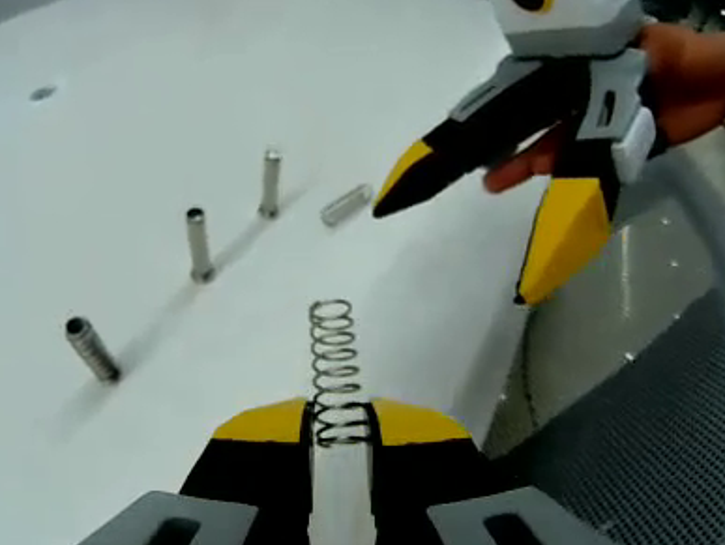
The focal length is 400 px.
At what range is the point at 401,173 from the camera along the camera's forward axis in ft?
0.695

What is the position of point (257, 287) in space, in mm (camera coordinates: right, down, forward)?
(-71, 11, 265)

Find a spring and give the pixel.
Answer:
(336,353)

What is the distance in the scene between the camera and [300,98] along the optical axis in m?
0.435

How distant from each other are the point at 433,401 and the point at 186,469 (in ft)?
0.497

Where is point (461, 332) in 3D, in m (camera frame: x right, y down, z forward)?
(0.071, 0.044, 0.277)

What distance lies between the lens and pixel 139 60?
0.436m

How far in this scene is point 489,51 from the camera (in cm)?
74.2

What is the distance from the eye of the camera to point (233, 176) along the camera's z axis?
1.073ft

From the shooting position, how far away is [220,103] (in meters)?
0.396

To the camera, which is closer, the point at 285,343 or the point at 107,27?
the point at 285,343

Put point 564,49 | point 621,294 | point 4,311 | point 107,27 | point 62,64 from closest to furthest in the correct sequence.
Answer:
point 564,49, point 4,311, point 621,294, point 62,64, point 107,27

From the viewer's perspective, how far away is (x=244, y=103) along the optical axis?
40.4 centimetres

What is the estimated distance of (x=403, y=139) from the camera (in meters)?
0.421

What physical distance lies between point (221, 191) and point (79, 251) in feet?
0.425

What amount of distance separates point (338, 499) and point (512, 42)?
0.875ft

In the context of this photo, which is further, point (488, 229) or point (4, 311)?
point (488, 229)

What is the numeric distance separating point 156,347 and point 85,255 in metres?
0.099
